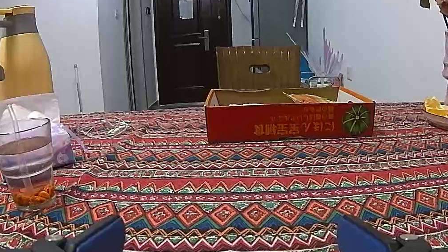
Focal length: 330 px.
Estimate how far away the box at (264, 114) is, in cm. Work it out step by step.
Real span ≈ 32.4 cm
Edge pixels: (205, 116), (374, 112)
Apparent span = sqrt((374 - 205)^2 + (116 - 112)^2) = 169 px
Distance from the camera = focal length * real span / apparent span = 330 * 32.4 / 169 = 63.3 cm
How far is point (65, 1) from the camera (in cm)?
264.8
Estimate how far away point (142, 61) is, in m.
4.367
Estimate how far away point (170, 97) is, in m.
5.098
